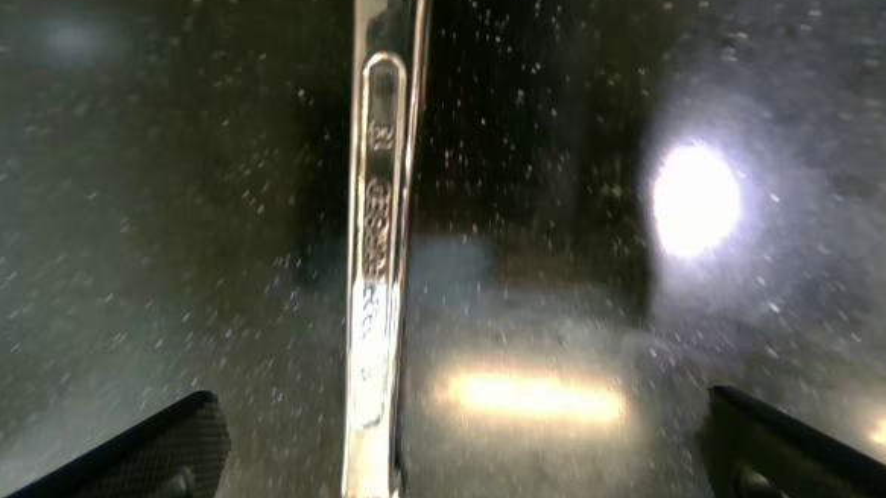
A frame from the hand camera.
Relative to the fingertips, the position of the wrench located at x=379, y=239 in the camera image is higher.
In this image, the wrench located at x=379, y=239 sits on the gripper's left.
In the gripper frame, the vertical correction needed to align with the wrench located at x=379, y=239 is 0.9 inches up.
